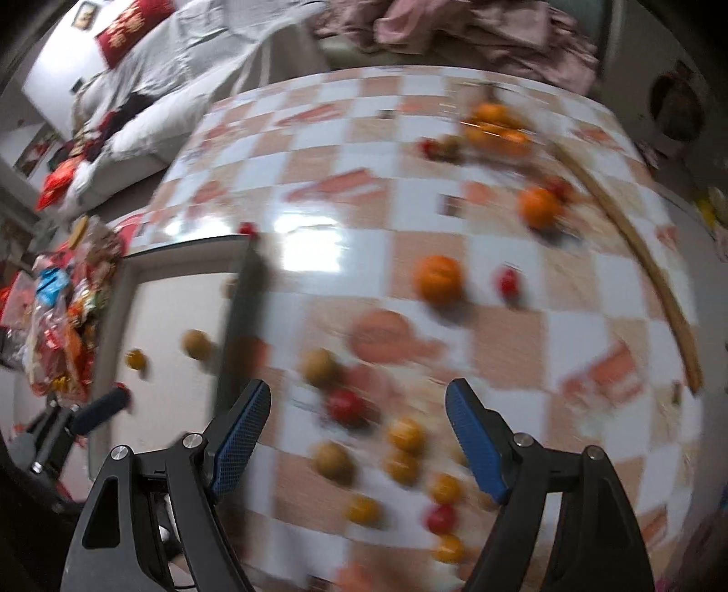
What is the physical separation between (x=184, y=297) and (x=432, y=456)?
272 mm

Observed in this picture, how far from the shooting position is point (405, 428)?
0.17 m

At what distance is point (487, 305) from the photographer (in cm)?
19.7

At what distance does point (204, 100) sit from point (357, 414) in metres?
1.24

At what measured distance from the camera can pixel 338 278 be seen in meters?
0.23

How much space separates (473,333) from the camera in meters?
0.19

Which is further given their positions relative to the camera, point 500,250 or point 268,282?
point 268,282

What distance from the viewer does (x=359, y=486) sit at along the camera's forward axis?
0.17 m

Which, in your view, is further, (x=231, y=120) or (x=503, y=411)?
(x=231, y=120)

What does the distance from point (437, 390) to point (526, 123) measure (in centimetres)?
32.1

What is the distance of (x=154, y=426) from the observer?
20.8 centimetres

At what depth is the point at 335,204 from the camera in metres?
0.25

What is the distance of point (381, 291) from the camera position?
0.22 m

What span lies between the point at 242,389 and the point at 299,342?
64mm

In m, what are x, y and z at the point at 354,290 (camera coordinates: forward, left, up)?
(0.221, 0.002, 0.016)

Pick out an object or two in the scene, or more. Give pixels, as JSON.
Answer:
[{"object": "thin wooden stick", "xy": [654, 273]}]

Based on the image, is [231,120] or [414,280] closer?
[414,280]

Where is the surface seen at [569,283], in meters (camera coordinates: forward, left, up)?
(0.187, -0.181, 0.023)
